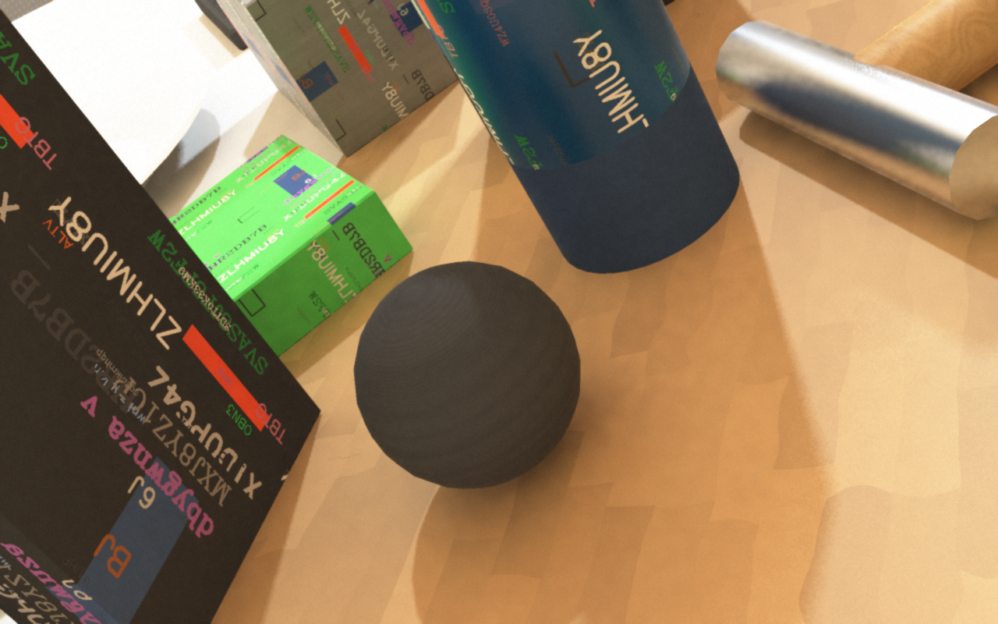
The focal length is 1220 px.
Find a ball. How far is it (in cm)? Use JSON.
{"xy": [467, 374], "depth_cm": 27.8}
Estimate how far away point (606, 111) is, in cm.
32.7
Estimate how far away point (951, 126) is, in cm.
29.2
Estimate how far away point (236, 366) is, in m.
0.35
